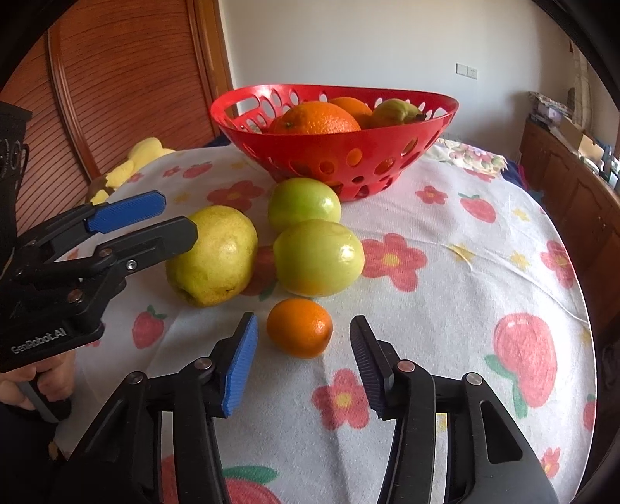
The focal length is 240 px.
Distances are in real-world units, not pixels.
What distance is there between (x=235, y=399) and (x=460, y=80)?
205.3 cm

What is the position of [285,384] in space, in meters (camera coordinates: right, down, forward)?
(-0.010, 0.071, 0.119)

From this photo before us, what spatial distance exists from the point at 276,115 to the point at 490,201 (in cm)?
29.0

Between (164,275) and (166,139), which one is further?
(166,139)

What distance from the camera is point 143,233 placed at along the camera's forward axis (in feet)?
0.293

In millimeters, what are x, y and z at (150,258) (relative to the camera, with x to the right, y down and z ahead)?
(-69, 1, 91)

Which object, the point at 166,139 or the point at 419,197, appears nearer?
the point at 419,197

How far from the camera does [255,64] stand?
1.505m

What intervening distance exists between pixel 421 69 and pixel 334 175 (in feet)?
6.039

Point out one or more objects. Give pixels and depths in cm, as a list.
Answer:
- cloth [445, 272]: 15.8 cm

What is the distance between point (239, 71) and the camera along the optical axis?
1.585m

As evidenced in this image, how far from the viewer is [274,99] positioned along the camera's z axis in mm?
268

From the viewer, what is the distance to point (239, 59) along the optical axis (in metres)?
1.490

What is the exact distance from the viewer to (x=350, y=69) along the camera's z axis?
1370mm

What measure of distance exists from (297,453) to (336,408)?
0.033m

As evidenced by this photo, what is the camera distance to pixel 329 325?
11.9cm

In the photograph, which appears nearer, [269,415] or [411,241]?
[269,415]

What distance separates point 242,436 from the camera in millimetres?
98
